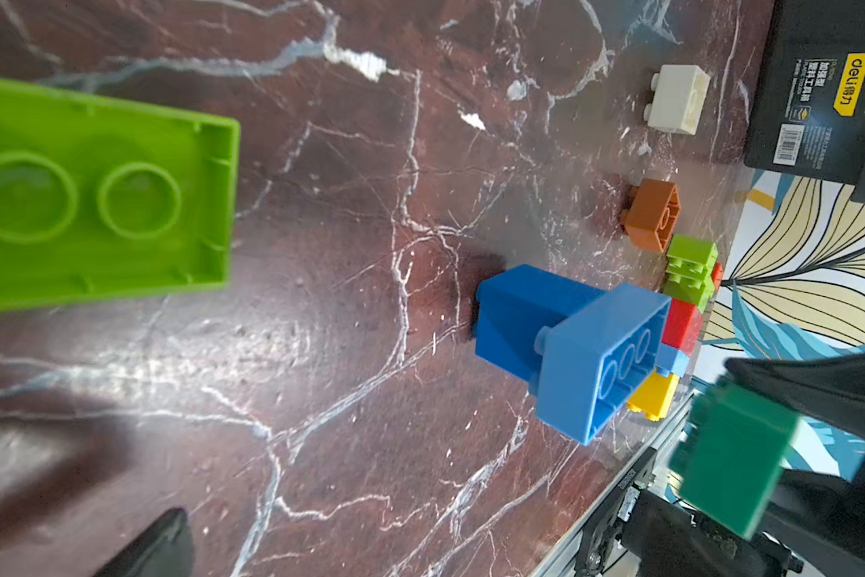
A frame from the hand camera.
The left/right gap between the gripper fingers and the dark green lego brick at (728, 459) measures 88 millimetres right.
